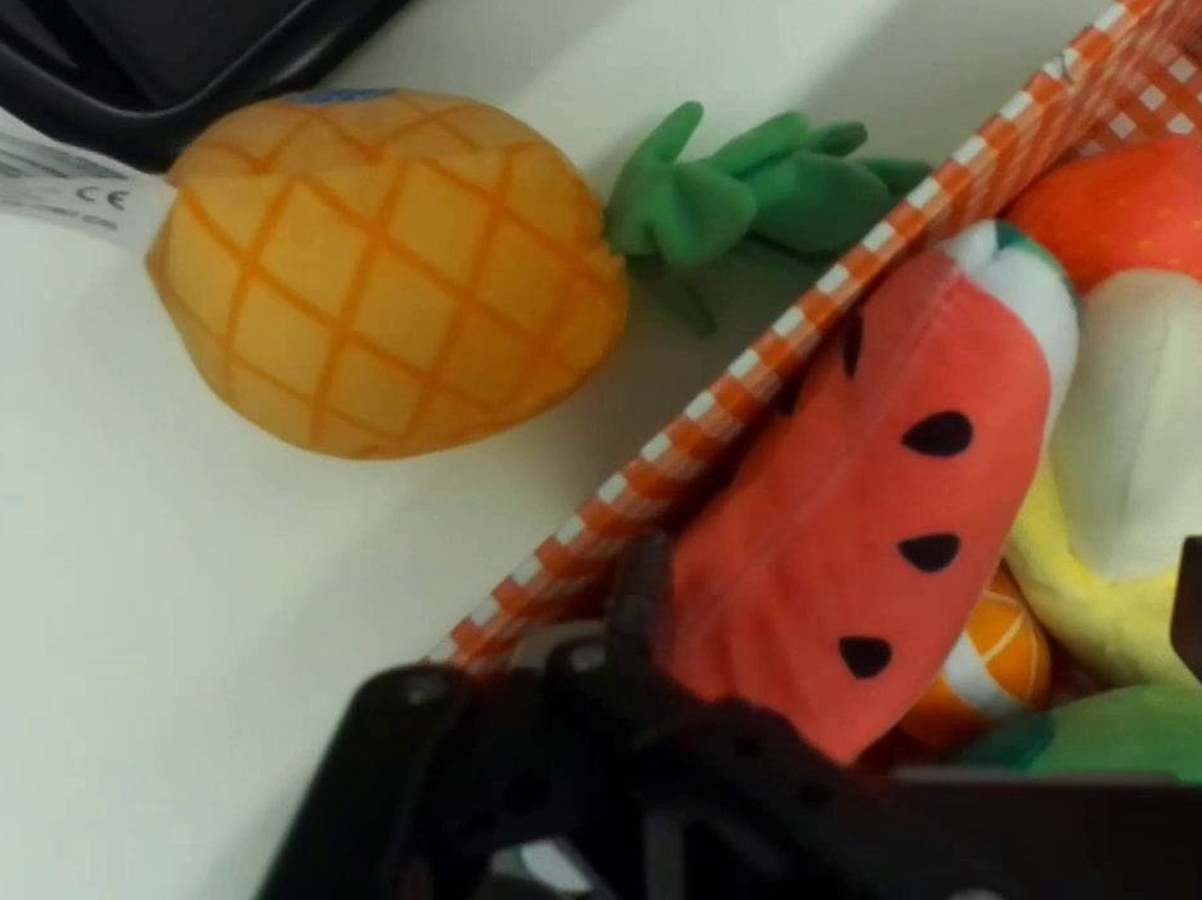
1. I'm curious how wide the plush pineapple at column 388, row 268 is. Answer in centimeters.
8.7 centimeters.
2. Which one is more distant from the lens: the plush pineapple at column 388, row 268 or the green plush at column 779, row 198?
The green plush.
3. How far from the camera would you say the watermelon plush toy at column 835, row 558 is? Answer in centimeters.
15.6 centimeters.
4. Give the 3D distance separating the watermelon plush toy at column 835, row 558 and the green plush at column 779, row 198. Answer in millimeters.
88 millimeters.
